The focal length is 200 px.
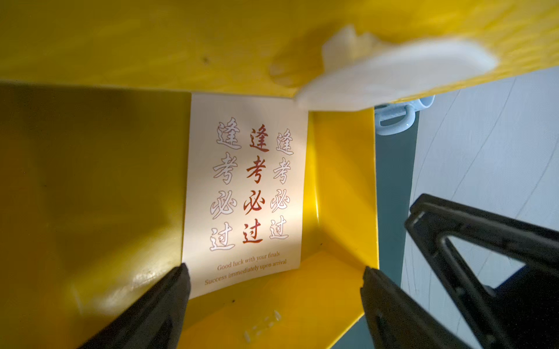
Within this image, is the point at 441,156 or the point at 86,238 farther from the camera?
the point at 441,156

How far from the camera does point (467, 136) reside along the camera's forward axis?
44.3 centimetres

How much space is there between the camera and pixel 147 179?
0.365 feet

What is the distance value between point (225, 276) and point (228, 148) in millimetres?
85

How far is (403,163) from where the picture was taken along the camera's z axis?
17.44 inches

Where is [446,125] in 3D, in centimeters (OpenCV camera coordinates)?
(41.5, -10.1, 47.8)

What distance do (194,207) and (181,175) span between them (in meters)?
0.021

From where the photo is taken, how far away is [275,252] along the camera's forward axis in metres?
0.159

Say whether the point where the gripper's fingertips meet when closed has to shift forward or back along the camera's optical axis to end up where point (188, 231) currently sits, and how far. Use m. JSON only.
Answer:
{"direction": "forward", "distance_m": 0.029}

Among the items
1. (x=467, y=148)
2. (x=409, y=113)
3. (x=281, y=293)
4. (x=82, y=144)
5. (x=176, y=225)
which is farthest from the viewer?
(x=467, y=148)

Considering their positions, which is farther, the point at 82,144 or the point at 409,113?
the point at 409,113

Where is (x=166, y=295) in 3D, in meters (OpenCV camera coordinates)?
(-0.044, 0.047, 0.079)

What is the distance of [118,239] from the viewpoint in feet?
0.341

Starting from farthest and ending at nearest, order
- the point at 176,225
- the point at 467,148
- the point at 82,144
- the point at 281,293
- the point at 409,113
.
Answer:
1. the point at 467,148
2. the point at 409,113
3. the point at 281,293
4. the point at 176,225
5. the point at 82,144

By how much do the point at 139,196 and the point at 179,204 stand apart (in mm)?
21

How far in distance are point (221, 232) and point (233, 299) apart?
5.1 cm

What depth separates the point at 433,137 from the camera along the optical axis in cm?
49.4

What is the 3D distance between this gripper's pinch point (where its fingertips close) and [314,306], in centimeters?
7.0

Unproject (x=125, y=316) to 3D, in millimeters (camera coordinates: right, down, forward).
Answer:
(-52, 47, 67)

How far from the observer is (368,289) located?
0.303ft

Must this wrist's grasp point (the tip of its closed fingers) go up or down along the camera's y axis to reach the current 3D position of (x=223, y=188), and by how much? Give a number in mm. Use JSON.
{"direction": "up", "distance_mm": 39}

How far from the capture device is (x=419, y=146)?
0.513 meters

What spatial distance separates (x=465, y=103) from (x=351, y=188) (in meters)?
0.513

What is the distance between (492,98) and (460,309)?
1.745 ft

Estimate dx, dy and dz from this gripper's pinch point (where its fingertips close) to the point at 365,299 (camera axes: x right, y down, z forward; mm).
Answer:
(43, 9, 0)

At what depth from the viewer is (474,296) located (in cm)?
10.5

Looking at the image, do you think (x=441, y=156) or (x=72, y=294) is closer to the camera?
(x=72, y=294)
